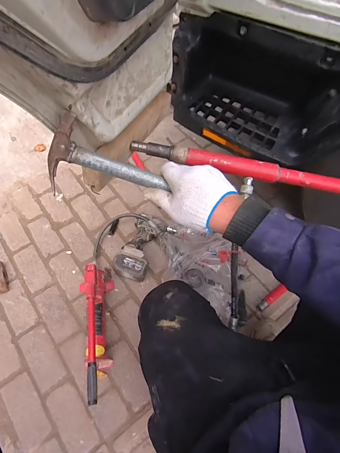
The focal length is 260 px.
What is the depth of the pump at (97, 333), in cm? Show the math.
Edges: (96, 265), (96, 404)
Physical span ≈ 42.9 cm
Span in the image = 404 − 265 = 139 px
Depth = focal length × physical span ÷ span in the image = 260 × 42.9 ÷ 139 = 80.2 cm
